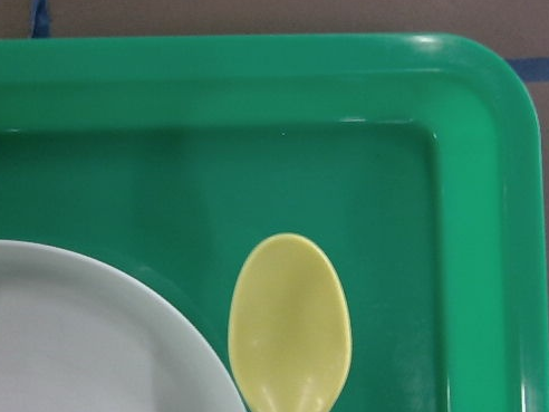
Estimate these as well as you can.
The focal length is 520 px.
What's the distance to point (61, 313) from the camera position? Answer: About 7.1 in
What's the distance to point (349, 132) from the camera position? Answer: About 8.0 in
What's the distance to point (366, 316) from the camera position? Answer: About 7.9 in
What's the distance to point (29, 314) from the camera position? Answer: About 7.1 in
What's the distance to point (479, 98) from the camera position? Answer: About 7.2 in
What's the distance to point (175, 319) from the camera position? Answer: About 6.8 in
